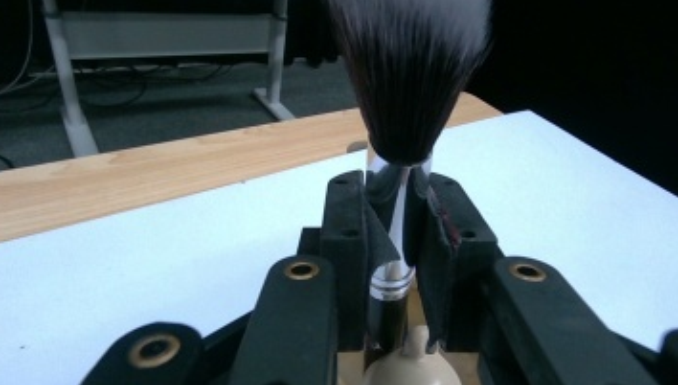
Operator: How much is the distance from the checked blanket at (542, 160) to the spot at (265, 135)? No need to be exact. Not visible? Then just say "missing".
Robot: missing
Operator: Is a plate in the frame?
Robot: nope
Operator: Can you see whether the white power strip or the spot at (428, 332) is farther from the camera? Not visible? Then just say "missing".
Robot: missing
